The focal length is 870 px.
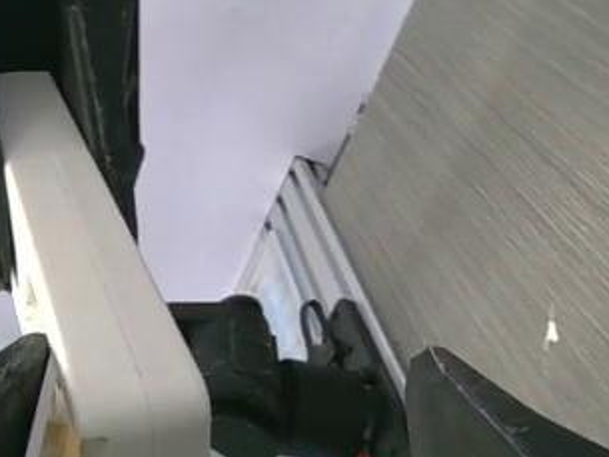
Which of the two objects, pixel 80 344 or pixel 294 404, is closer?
pixel 80 344

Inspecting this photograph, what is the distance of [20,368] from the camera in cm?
11.9

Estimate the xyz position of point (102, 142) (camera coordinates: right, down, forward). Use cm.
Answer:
(-4.6, -1.9, 19.3)

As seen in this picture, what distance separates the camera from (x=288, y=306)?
2.462 feet

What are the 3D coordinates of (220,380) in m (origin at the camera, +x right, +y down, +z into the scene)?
(-0.048, 0.086, 0.488)

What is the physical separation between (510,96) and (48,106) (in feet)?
1.205

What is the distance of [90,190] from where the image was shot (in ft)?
0.549

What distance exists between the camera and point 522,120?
0.502m

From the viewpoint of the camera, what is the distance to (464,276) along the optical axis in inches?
20.46

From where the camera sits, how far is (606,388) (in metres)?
0.394

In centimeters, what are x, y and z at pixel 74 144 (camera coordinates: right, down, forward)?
(-5.0, -1.8, 18.5)

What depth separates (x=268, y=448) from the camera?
506 millimetres

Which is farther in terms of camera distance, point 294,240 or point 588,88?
point 294,240

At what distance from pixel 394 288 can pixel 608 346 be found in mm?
207

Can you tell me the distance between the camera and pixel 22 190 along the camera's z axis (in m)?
0.167

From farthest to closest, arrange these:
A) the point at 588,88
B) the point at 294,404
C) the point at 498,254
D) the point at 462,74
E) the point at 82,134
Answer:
the point at 462,74 > the point at 294,404 > the point at 498,254 > the point at 588,88 > the point at 82,134

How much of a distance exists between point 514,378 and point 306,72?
40.4 centimetres

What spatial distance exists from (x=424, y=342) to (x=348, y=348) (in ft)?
0.260

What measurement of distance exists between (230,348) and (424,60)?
10.29 inches

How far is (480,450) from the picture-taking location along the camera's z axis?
9.7cm

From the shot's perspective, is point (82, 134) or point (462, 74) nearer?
point (82, 134)

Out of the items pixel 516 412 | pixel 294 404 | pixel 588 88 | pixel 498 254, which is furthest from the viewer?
pixel 294 404

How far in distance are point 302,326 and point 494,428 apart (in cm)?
58.7
